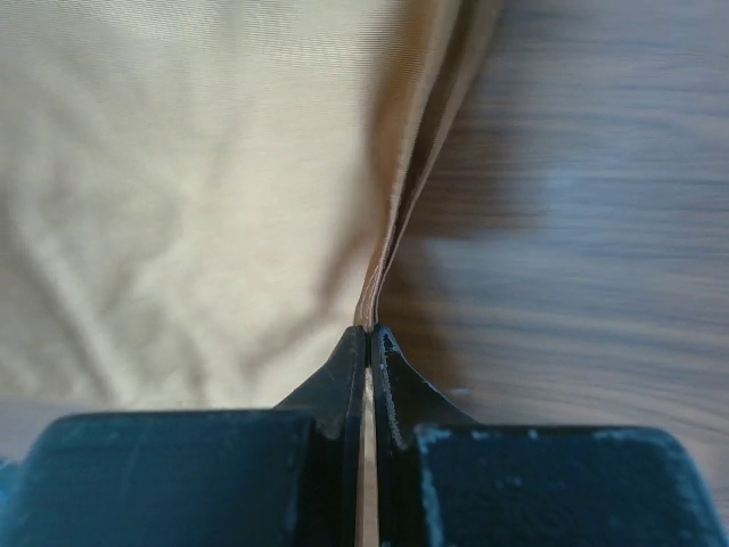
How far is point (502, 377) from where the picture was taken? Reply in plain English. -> The camera sees point (502, 377) at a depth of 8.5 in.
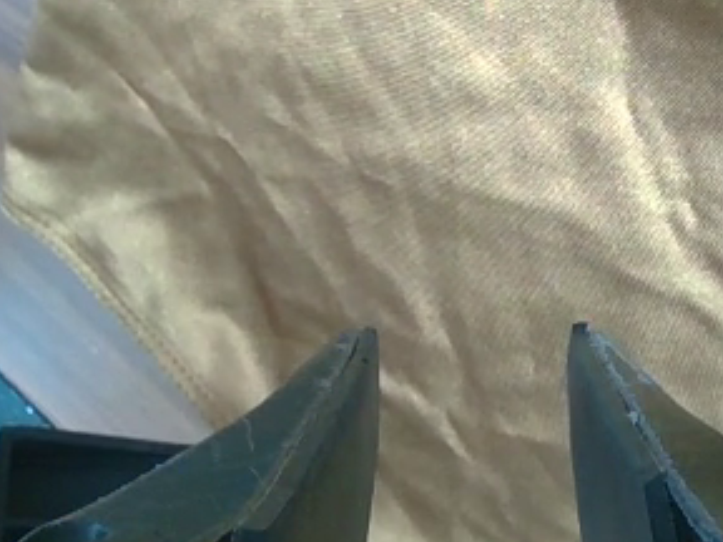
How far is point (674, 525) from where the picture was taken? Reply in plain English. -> The camera sees point (674, 525) at a depth of 3.0 in.
